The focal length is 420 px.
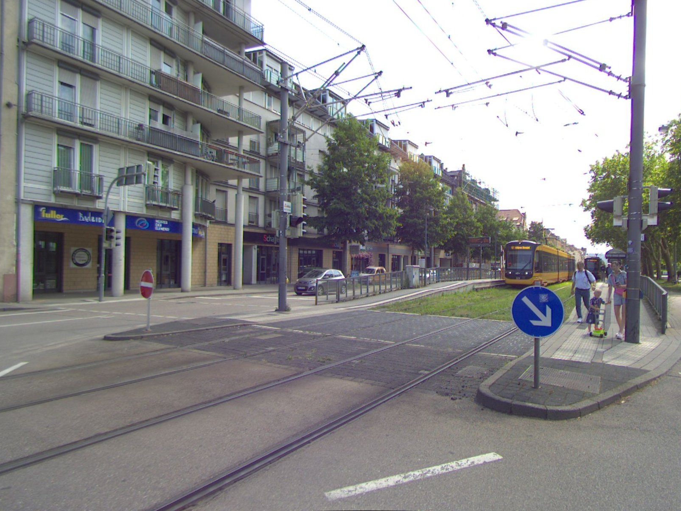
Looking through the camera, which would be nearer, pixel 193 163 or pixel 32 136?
pixel 32 136

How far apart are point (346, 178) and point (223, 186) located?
9.14m

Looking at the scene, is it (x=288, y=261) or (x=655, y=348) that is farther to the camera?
(x=288, y=261)

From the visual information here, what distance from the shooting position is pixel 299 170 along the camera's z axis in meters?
38.1

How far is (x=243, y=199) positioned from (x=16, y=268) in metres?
16.8

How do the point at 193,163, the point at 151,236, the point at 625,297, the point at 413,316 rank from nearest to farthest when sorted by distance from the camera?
the point at 625,297, the point at 413,316, the point at 193,163, the point at 151,236

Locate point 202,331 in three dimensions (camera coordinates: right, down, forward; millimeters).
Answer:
(-3057, 1639, 9603)

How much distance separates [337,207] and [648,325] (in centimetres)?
2308

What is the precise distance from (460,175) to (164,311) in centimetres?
6574

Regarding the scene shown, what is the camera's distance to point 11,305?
16504 mm

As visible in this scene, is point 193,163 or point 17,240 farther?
point 193,163

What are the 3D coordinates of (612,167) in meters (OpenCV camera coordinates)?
(36.71, -11.37, 54.23)

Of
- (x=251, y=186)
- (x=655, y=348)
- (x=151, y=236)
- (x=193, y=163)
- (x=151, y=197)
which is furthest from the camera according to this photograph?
(x=251, y=186)

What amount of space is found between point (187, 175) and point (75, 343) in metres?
16.9

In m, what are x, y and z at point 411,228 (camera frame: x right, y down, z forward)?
(8.41, -3.09, 48.78)

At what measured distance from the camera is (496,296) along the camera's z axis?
2008 cm

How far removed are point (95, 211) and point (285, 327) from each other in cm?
1447

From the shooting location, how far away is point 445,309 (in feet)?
46.0

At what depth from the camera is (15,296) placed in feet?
56.5

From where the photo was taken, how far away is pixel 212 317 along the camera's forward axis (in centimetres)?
1242

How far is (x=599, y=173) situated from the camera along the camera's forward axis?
5378cm

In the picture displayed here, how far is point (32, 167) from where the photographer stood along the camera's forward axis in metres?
17.9

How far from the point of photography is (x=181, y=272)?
23811 millimetres
